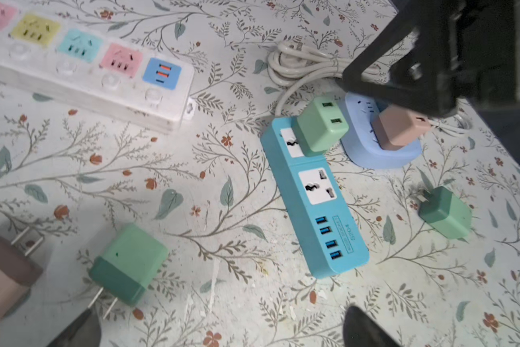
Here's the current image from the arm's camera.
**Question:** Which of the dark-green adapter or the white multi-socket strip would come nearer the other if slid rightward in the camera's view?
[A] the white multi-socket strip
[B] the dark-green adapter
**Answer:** [A] the white multi-socket strip

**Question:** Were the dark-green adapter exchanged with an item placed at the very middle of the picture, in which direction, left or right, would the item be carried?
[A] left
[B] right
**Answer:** [A] left

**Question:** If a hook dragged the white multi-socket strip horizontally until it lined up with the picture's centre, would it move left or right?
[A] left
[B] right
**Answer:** [B] right

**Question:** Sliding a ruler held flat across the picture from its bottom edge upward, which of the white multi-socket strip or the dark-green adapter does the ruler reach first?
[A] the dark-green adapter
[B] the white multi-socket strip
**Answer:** [A] the dark-green adapter

